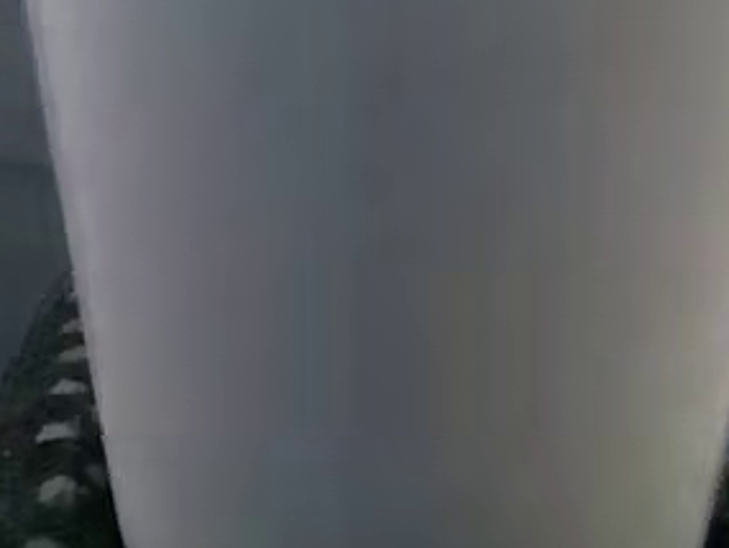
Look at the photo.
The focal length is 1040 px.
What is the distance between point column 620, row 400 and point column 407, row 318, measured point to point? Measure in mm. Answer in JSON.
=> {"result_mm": 12}
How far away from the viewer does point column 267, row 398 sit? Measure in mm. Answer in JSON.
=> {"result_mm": 54}
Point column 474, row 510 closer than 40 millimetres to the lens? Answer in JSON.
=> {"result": false}
